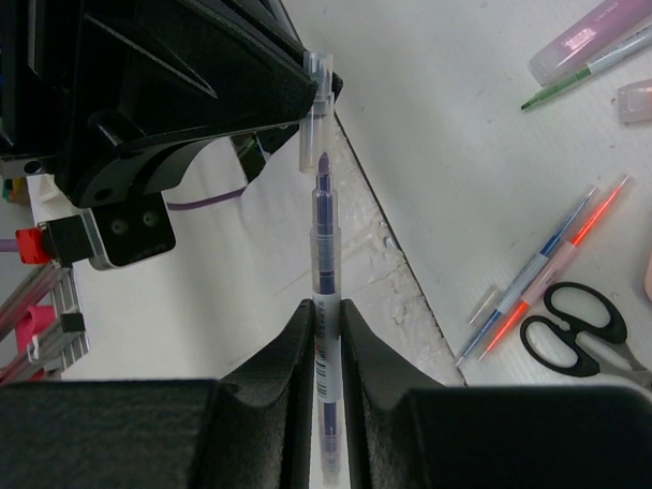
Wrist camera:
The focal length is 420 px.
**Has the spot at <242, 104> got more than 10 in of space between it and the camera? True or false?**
False.

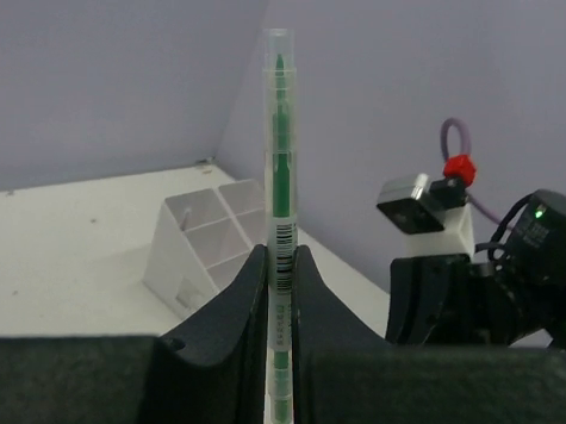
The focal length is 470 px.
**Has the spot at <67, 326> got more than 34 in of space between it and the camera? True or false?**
False.

